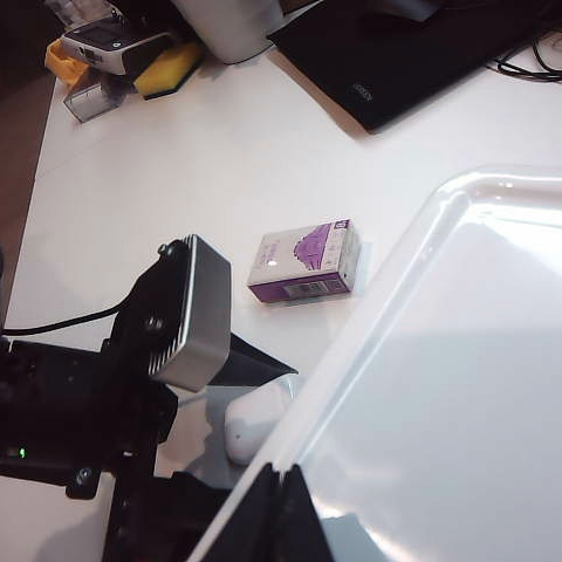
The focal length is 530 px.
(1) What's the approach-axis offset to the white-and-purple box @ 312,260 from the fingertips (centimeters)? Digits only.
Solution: 26.7
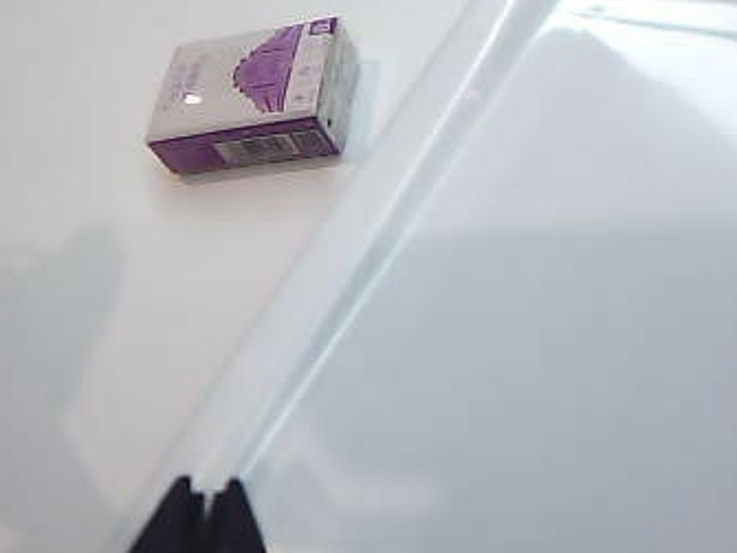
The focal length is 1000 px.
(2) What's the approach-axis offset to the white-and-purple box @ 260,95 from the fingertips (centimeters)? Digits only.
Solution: 26.8
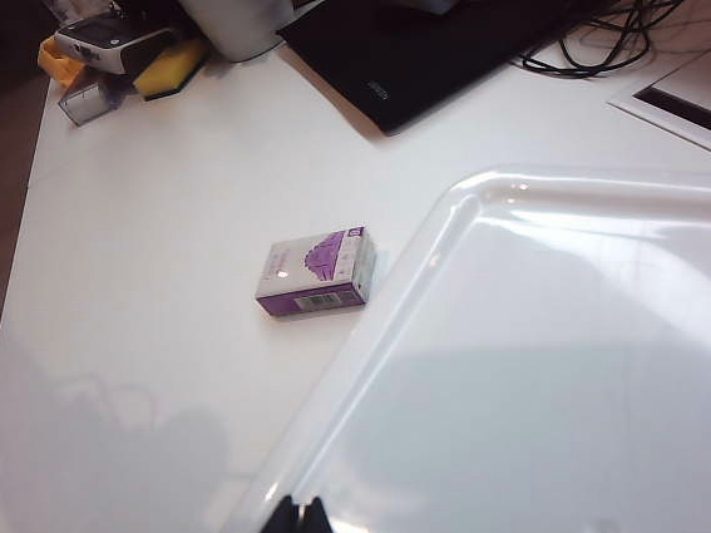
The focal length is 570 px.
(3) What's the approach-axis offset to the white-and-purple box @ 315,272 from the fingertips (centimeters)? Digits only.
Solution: 27.2
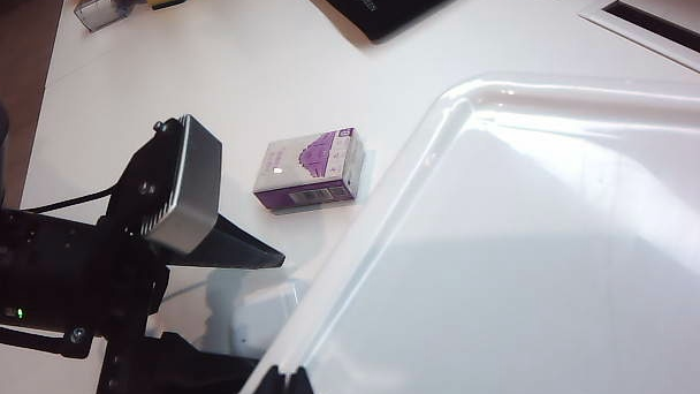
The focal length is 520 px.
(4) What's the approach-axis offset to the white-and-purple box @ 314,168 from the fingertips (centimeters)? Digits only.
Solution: 26.7
